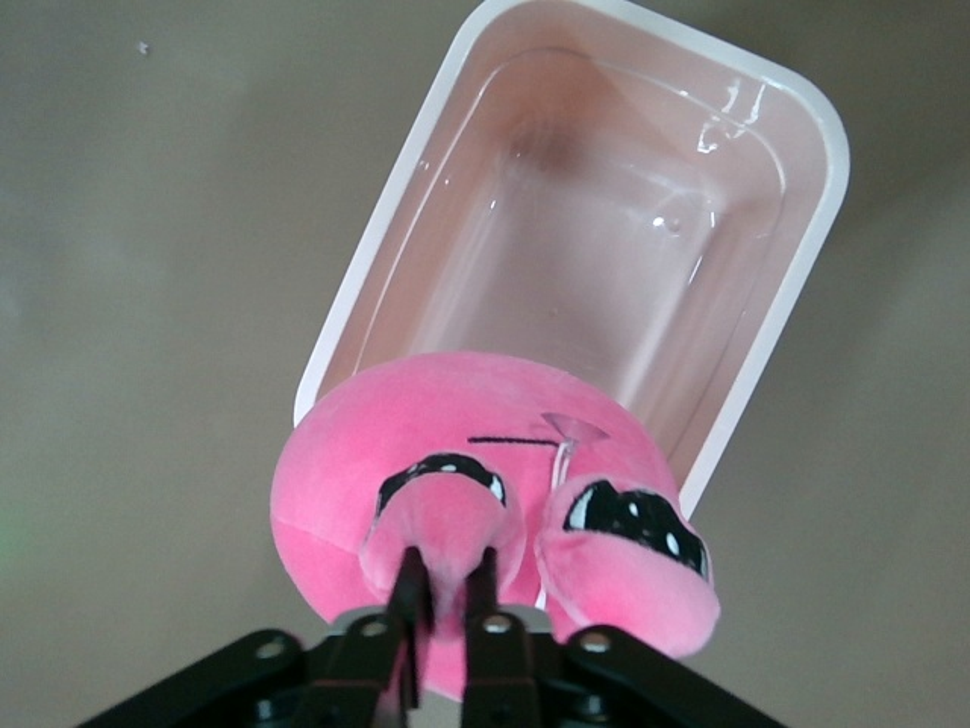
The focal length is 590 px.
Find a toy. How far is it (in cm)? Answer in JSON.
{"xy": [456, 454], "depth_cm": 19.2}
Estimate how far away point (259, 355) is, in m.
0.488
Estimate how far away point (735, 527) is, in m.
0.461
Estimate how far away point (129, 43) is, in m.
0.488
